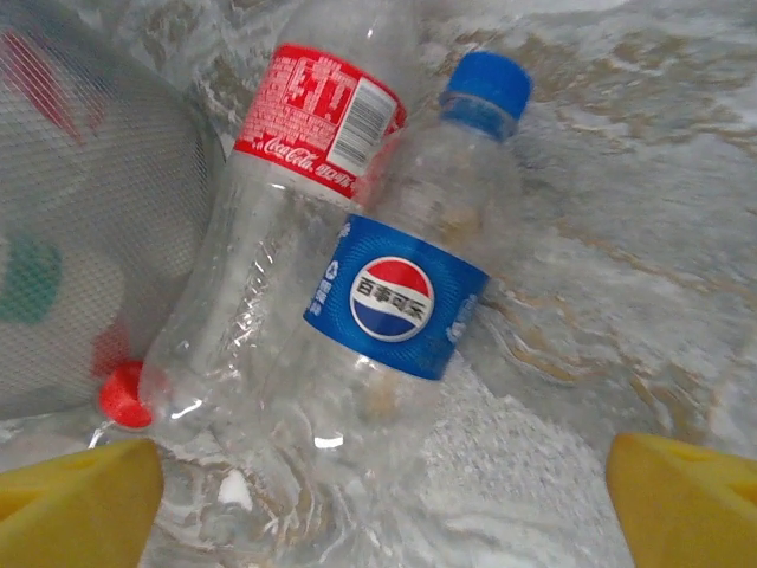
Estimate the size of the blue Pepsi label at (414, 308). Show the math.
Real span ≈ 5.2 cm
Opposite edges: (327, 269), (464, 330)
Apparent span = √((464 − 327)² + (330 − 269)²) = 150 px
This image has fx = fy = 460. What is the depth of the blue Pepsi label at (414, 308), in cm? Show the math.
Depth = focal length × real span / apparent span = 460 × 5.2 / 150 = 15.9 cm
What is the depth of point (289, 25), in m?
0.183
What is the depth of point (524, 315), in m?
0.185
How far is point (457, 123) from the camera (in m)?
0.165
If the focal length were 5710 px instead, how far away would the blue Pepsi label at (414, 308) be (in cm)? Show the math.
Depth = focal length × real span / apparent span = 5710 × 5.2 / 150 = 197.9 cm
